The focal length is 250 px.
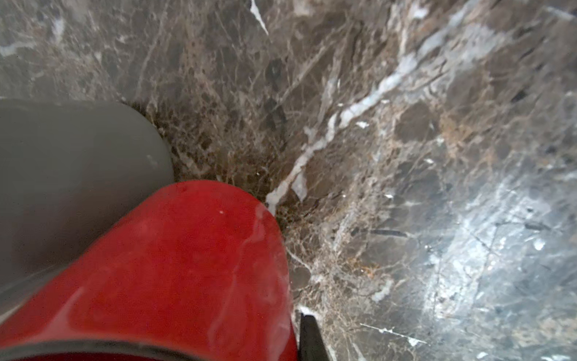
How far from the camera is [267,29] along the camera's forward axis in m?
0.114

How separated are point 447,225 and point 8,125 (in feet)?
0.566

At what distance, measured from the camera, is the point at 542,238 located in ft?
0.334

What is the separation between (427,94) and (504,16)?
32 millimetres

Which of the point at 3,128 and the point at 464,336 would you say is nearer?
the point at 3,128

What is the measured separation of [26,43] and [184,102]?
11.9 centimetres

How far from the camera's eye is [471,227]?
109 mm

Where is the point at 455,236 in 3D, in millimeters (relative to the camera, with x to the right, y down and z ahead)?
(77, 24, 111)

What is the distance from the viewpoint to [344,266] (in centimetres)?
13.2

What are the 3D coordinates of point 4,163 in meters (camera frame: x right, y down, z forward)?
(-0.088, -0.005, 0.077)

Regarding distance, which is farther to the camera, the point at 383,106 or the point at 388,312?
the point at 388,312

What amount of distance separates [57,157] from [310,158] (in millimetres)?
100

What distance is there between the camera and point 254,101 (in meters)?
0.124

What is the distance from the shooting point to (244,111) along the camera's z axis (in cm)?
12.7

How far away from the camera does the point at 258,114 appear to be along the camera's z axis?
125 millimetres

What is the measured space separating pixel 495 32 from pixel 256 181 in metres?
0.115

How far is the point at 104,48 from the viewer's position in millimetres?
143

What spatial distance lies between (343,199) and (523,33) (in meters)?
0.088

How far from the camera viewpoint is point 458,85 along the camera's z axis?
0.322 feet

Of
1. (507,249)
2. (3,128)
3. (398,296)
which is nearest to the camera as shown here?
(3,128)

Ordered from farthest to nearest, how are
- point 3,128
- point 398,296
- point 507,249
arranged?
1. point 398,296
2. point 507,249
3. point 3,128

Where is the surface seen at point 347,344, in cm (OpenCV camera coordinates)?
(3.5, 9.2, 14.3)

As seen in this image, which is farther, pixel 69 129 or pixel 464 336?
pixel 464 336
